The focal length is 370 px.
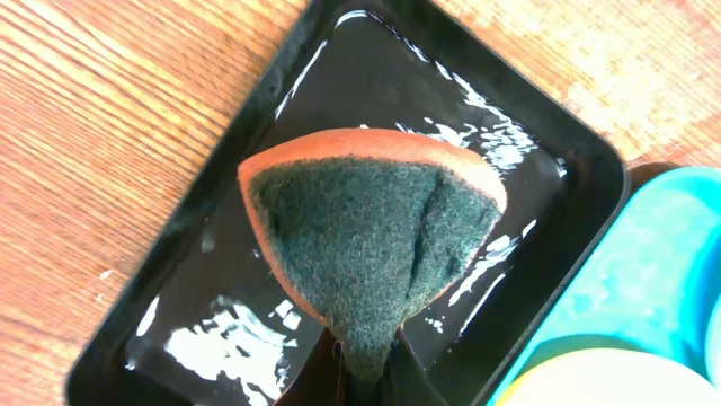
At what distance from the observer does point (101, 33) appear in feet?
0.652

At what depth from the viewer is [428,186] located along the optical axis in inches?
2.39

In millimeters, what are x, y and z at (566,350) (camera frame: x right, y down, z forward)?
(135, 97, 240)

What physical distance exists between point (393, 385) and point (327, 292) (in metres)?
0.019

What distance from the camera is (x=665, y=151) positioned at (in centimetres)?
23.4

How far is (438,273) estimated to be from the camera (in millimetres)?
63

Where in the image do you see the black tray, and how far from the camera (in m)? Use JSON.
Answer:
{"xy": [563, 147], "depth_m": 0.216}

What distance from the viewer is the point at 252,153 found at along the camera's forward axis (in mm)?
210

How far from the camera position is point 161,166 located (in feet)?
0.688

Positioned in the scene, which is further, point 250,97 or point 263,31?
point 263,31

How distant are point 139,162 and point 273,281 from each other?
0.103 metres

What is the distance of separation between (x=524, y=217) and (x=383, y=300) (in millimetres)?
192

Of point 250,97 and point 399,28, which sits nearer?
point 250,97

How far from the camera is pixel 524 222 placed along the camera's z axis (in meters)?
0.229

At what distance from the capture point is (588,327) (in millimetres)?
243

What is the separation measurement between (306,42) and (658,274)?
268 mm

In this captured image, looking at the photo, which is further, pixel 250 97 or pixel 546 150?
pixel 546 150

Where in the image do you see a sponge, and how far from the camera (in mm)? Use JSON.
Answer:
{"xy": [372, 236], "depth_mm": 60}

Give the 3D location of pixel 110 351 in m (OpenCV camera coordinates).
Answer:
(-0.143, 0.084, 0.206)
